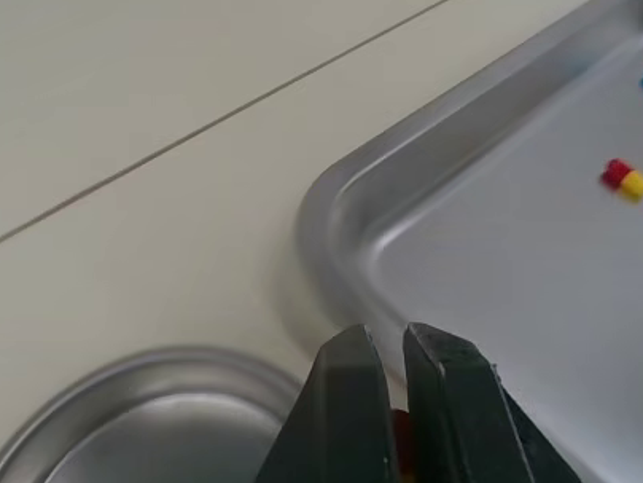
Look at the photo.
[request] How far is the surface at (575, 109) to the surface at (373, 447) (millimeters)? Just the number.
[reply] 274
[request] How far is the surface at (526, 32) to the surface at (272, 359) (millimeters)? Just the number.
[reply] 232
[request] How far is the surface at (139, 435) to the surface at (86, 196) (millimeters)? Just the number.
[reply] 109
[request] Which one's further back, the surface at (139, 435) or the surface at (526, 32)?
[reply] surface at (526, 32)
[request] Say the depth of the surface at (373, 447). Report lengths in millimeters. Just the number.
[reply] 66
